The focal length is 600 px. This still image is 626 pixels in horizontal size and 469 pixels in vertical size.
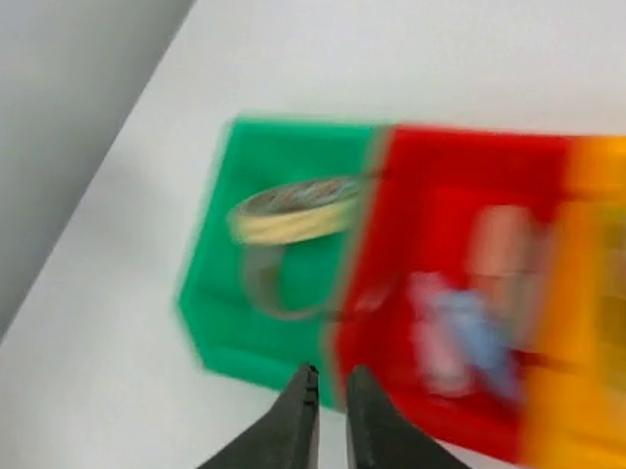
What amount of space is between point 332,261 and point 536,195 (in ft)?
0.49

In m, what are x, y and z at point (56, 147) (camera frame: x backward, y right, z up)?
(-0.656, -0.274, 0.093)

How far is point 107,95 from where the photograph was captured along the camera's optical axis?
0.67m

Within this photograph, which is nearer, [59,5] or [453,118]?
[453,118]

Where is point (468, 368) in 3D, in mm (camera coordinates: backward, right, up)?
(-357, 96, -83)

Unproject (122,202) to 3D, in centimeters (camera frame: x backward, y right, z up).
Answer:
(-56.1, -17.5, 2.8)

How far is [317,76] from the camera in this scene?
1.646 feet

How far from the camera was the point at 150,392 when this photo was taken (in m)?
0.48

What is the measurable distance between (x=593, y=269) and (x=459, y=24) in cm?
24.6

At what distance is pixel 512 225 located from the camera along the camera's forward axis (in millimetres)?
371

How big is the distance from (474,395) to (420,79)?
239 mm

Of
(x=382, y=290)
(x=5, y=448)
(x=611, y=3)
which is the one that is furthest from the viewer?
(x=5, y=448)

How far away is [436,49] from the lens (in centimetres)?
45.7

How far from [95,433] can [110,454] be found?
0.083 feet

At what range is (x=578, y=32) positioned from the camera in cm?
40.9

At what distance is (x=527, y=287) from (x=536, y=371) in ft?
0.17

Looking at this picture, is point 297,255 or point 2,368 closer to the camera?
point 297,255

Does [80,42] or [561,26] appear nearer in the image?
[561,26]

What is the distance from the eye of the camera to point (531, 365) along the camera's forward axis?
0.34 meters

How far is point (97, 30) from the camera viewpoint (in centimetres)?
63.8

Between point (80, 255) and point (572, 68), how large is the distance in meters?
0.45

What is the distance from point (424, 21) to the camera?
0.47 m

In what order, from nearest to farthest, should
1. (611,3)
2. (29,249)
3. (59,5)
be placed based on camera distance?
(611,3) < (59,5) < (29,249)
